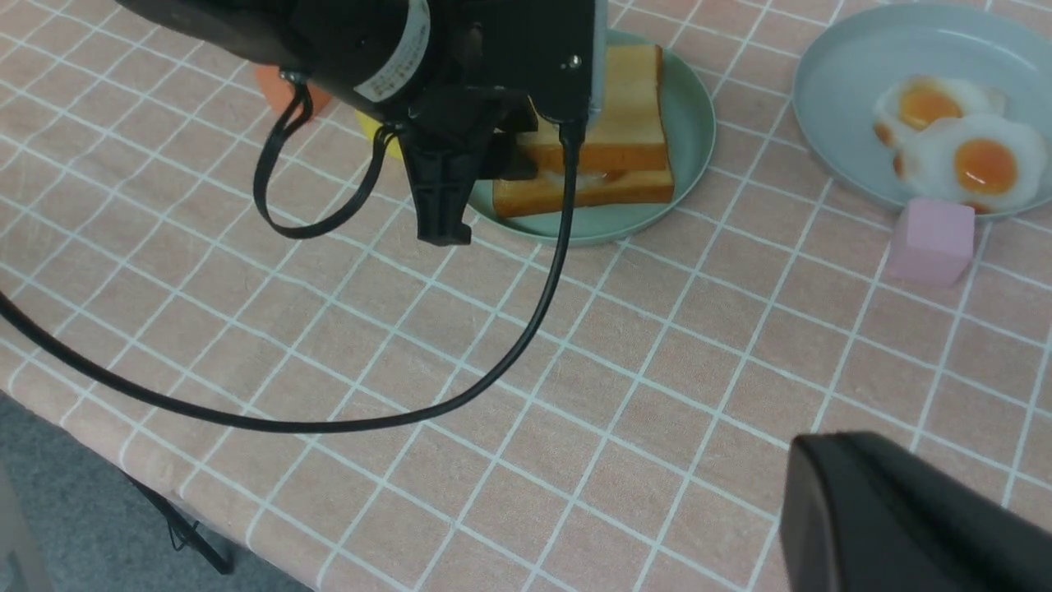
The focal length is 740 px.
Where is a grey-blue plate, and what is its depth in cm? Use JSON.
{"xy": [897, 42], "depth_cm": 53.1}
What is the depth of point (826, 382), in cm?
41.4
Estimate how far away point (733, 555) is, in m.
0.371
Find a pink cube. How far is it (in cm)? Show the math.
Position in the image: (933, 241)
Opposite edges: (925, 283), (941, 201)
Apparent size = sqrt((941 - 925)**2 + (283 - 201)**2) = 84 px
Actual size ~ 4.7 cm
Distance from the camera = focal length * actual size / apparent size = 740 * 4.7 / 84 = 41.4 cm
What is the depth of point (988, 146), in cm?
46.4
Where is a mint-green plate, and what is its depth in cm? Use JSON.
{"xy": [604, 223], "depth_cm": 47.5}
